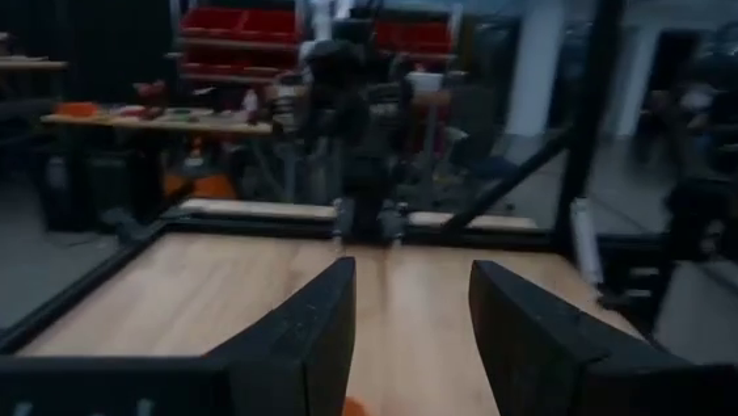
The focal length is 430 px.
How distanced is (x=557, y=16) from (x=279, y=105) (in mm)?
4559

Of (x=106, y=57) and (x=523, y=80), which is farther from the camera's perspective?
(x=523, y=80)

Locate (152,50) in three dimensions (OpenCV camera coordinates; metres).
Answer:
(-1.720, -1.254, 3.398)

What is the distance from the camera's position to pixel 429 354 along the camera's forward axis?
48.2cm

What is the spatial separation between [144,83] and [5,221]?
1.355m

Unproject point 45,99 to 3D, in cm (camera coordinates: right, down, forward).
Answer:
(-250.3, -84.2, 331.6)

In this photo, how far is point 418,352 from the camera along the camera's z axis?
19.13 inches

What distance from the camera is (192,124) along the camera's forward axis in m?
2.837

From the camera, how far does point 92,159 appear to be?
277.4 cm

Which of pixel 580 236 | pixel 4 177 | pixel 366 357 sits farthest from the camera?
pixel 4 177

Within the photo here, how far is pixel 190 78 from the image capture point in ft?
10.647

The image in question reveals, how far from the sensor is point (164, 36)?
339.3cm

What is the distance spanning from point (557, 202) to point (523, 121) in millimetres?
3964

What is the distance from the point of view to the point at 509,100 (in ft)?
14.328

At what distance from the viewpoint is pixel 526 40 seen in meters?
4.242

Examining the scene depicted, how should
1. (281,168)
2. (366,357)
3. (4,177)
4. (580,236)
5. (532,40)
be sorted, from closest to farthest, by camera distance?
(366,357) < (580,236) < (281,168) < (4,177) < (532,40)

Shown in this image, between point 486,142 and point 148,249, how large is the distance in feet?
9.790

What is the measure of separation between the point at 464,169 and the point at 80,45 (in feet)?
10.393

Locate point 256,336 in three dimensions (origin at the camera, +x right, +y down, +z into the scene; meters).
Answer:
(-0.017, 0.020, 0.066)

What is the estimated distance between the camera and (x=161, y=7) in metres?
3.364

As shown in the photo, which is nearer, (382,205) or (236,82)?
(382,205)

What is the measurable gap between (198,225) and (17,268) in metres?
2.280

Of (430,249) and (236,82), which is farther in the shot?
(236,82)
